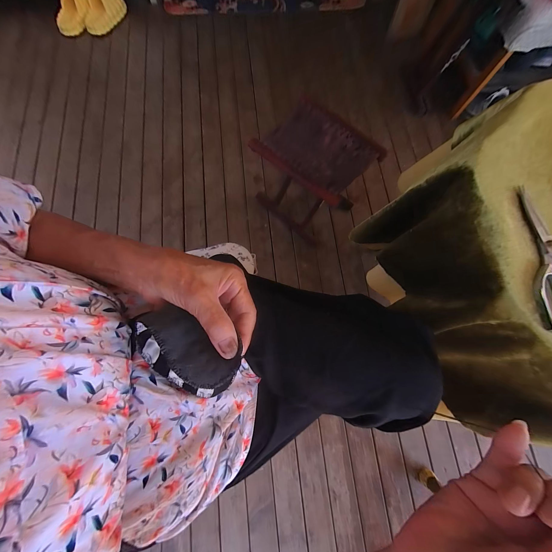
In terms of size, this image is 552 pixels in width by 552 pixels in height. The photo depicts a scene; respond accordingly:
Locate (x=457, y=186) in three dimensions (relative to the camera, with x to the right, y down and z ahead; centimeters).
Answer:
(26.0, -12.8, 33.4)

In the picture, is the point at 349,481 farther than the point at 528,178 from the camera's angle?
Yes

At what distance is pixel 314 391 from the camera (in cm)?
29.8

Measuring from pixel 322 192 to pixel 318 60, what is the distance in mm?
779

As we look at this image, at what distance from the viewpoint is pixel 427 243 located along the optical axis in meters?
0.39

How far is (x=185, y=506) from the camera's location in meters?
0.26

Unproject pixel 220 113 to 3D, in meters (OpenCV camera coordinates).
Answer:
(-0.226, -0.657, 0.944)

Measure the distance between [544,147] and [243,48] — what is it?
1142 millimetres

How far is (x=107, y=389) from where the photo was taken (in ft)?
0.63

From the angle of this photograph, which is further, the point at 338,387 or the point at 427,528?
the point at 338,387

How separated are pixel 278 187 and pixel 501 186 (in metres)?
0.69

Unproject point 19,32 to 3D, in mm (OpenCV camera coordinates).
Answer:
(-1038, -985, 943)

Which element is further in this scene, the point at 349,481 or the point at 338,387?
the point at 349,481

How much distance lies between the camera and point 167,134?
37.04 inches

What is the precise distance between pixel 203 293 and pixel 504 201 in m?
0.39

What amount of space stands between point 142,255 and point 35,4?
1.42 metres

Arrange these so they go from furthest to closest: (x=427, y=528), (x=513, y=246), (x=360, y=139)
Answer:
(x=360, y=139) > (x=513, y=246) > (x=427, y=528)

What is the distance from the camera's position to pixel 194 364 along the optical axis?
0.19 metres

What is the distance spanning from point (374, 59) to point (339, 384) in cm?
134.9

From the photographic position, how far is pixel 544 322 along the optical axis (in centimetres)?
26.4

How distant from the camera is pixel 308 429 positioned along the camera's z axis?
2.449 feet

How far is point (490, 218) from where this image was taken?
0.29 metres

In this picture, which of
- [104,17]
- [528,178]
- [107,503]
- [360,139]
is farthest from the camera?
[104,17]
